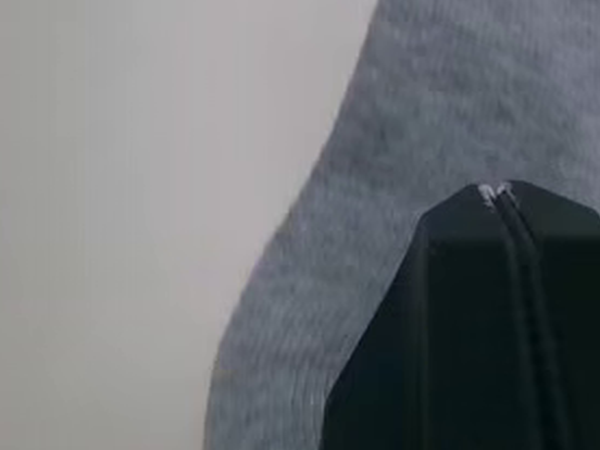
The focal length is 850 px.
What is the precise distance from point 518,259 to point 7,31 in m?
0.08

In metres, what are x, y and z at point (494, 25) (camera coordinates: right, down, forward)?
(0.024, -0.025, 0.102)

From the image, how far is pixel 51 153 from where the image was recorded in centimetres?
10.9

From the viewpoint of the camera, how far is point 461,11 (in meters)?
0.10

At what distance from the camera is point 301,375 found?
0.304ft

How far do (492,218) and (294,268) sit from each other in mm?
29

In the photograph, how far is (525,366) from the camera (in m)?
0.06

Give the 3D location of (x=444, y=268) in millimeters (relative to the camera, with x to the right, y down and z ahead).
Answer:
(12, 4, 68)

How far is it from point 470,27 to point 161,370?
0.05m

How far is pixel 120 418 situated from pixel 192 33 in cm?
4.7

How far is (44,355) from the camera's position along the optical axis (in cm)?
10.0

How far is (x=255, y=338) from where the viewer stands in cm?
9.5

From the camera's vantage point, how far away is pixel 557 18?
0.337 feet

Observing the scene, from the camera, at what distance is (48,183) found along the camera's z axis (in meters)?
0.11

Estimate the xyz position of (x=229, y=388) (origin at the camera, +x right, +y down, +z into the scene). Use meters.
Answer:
(-0.007, 0.017, 0.094)

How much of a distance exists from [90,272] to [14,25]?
3.8 centimetres

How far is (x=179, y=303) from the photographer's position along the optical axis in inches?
3.85
